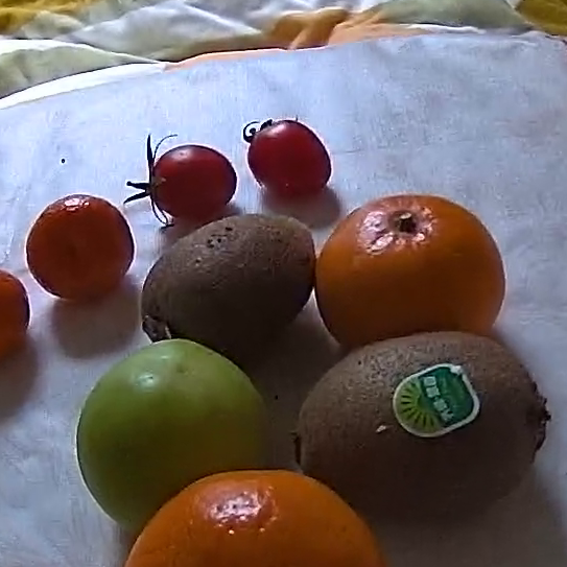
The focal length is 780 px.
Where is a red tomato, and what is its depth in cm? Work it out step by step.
Pixel: (285, 151)
Opposite edges: (248, 165), (327, 152)
Size in pixels = sqrt((327 - 248)**2 + (165 - 152)**2) = 80 px
Real size ~ 3.2 cm
Depth = focal length * real size / size in pixels = 780 * 3.2 / 80 = 31.2 cm
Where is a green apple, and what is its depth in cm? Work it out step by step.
Pixel: (175, 411)
Opposite edges: (80, 466), (251, 382)
Size in pixels = sqrt((251 - 80)**2 + (466 - 382)**2) = 191 px
Real size ~ 5.2 cm
Depth = focal length * real size / size in pixels = 780 * 5.2 / 191 = 21.2 cm
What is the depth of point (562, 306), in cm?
26.0
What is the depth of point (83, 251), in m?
0.270
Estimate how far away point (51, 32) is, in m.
0.843
